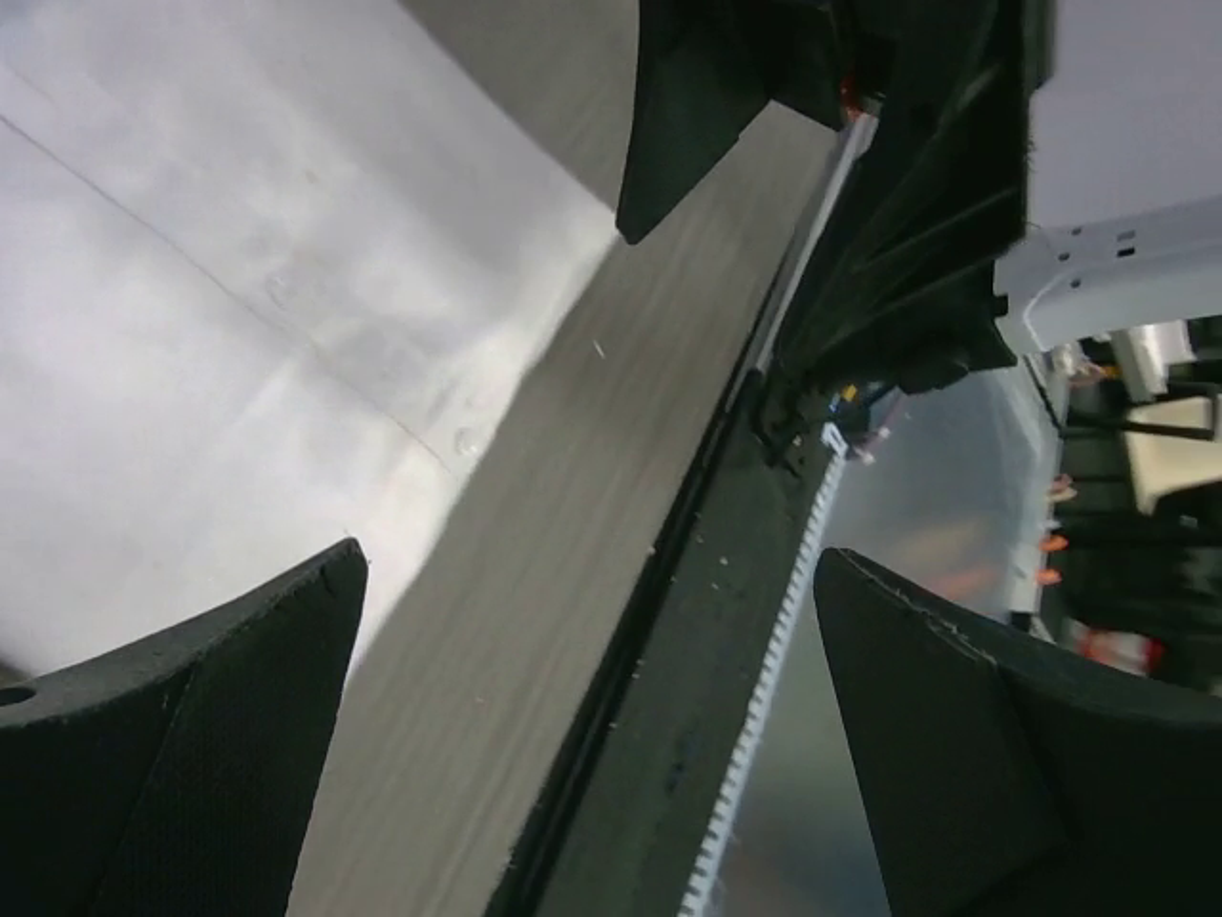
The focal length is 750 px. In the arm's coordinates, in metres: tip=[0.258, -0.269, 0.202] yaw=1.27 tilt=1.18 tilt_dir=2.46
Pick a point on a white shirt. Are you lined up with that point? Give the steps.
White shirt: pixel (230, 287)
Where the gripper would land if lowered vertically: (270, 564)
Gap right in the picture ≈ -0.029 m
Gap up in the picture ≈ 0.096 m
Picture right, in the arm's axes = (cos(yaw), sin(yaw)) = (cos(1.27), sin(1.27)) = (0.296, 0.955)
Picture up, in the arm's axes = (-sin(yaw), cos(yaw)) = (-0.955, 0.296)
Move = gap right * picture right + gap up * picture up = -0.029 * (0.296, 0.955) + 0.096 * (-0.955, 0.296) = (-0.100, 0.001) m
Goal = tip + move = (0.258, -0.269) + (-0.100, 0.001) = (0.158, -0.268) m
Distance to move = sqrt((-0.100)^2 + 0.001^2) = 0.100 m
Lined up (within 0.02 m)? 0.100 >= 0.02, so no
